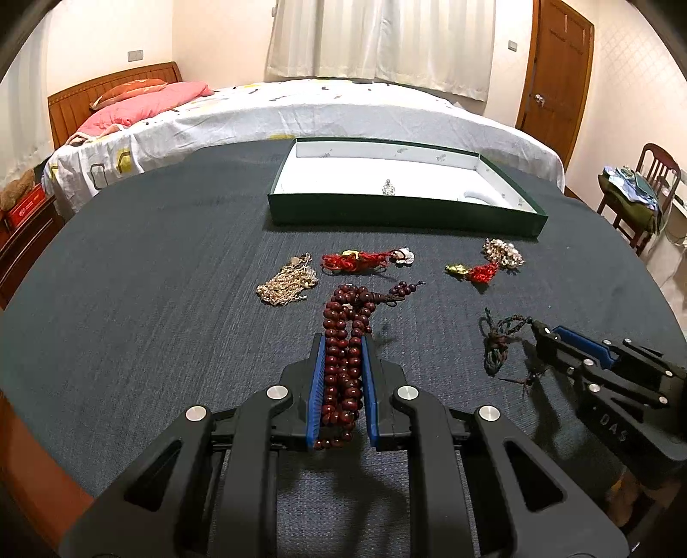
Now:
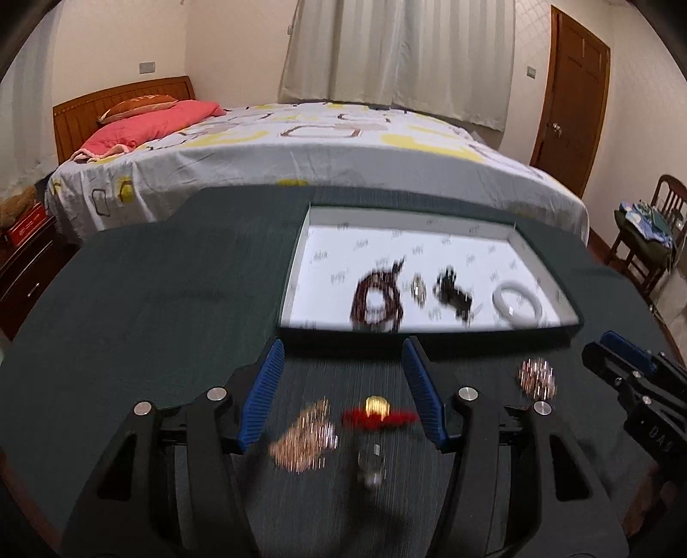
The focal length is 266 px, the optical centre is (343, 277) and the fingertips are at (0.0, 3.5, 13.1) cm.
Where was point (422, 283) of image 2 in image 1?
[391, 185]
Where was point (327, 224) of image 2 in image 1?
[311, 156]
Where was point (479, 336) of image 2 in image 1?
[447, 211]
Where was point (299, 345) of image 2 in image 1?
[287, 223]
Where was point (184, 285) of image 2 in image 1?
[189, 198]
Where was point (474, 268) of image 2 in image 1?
[442, 184]
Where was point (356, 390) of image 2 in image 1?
[335, 247]
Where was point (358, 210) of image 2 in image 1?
[337, 141]
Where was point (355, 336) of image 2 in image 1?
[333, 196]
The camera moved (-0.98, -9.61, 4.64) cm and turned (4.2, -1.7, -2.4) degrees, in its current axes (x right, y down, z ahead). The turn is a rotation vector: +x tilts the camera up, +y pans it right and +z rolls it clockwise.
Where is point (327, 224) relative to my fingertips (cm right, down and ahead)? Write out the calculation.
In image 1: (311, 156)
Lens distortion: too large to triangulate
Depth by eye: about 36.3 cm
Right of the camera: about -2.3 cm
Down from the camera: about -7.4 cm
Offset = (right, down, depth) - fingertips = (-2.3, -7.4, 36.3) - (0.0, 3.5, 13.1) = (-2.3, -10.9, 23.2) cm
Would closing now pinch that exact spot? no
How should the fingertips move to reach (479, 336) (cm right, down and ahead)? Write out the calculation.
In image 1: (447, 211)
Lens distortion: too large to triangulate
Depth by eye: about 19.9 cm
Right of the camera: about 11.4 cm
Down from the camera: about 5.0 cm
Offset = (right, down, depth) - fingertips = (11.4, 5.0, 19.9) - (0.0, 3.5, 13.1) = (11.4, 1.5, 6.8) cm
Would closing now pinch that exact spot? no
